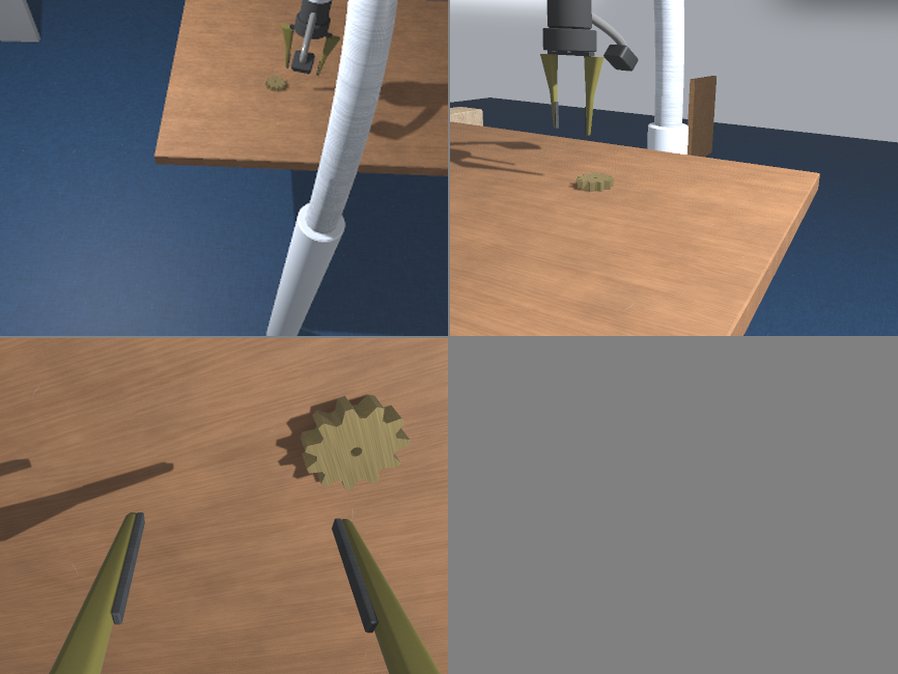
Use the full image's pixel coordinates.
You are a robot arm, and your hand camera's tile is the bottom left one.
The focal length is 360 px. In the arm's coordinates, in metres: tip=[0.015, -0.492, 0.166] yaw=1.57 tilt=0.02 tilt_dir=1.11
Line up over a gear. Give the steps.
Gear: pixel (354, 442)
Going straight down, the gripper lands at: (231, 423)
Error right in the image: about 0.060 m
Error up in the image: about -0.002 m
Image right, in the arm's axes = (cos(yaw), sin(yaw)) = (cos(1.57), sin(1.57)) = (0.001, 1.000)
Image up, in the arm's axes = (-sin(yaw), cos(yaw)) = (-1.000, 0.001)
Move = error right * image right + error up * image up = 0.060 * (0.001, 1.000) + (-0.002) * (-1.000, 0.001) = (0.002, 0.060) m
New position = tip + move = (0.015, -0.492) + (0.002, 0.060) = (0.017, -0.432) m
Distance to move = sqrt(0.002^2 + 0.060^2) = 0.060 m
Already lined up (within 0.02 m)? 0.060 >= 0.02, so no
